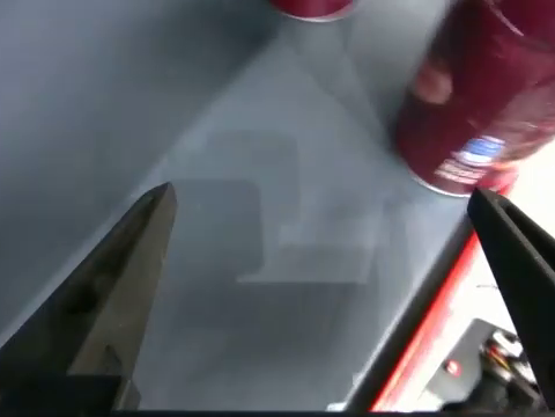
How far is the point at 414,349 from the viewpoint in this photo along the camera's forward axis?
15.1cm

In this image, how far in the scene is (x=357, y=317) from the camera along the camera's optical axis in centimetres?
15.5

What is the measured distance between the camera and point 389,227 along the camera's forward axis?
0.167 metres

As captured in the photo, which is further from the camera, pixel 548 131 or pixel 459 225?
pixel 459 225

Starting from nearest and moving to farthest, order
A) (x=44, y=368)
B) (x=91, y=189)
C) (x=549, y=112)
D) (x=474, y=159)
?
1. (x=44, y=368)
2. (x=549, y=112)
3. (x=474, y=159)
4. (x=91, y=189)

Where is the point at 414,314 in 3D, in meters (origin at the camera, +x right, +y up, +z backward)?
(0.058, -0.045, -0.157)

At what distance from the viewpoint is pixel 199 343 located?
155mm

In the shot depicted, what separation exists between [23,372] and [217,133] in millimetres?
140

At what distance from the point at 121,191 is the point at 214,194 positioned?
0.147 feet

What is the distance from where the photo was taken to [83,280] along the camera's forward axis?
0.085 metres

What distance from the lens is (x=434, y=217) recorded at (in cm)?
16.9

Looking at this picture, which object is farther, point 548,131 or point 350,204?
point 350,204

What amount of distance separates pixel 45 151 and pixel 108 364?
15.3 cm

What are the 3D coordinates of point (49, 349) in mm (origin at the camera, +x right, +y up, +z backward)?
(-42, -26, -70)

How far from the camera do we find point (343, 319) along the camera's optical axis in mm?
155

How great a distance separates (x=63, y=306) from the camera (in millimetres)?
79

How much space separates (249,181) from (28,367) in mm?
123

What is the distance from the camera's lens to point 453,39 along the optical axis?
117 millimetres

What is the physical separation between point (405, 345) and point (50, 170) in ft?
0.607

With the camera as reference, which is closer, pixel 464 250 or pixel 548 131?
pixel 548 131

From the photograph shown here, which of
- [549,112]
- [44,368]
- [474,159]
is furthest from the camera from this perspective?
[474,159]

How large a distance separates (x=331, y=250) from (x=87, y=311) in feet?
0.344

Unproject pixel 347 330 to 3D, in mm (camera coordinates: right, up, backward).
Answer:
(29, -50, -153)
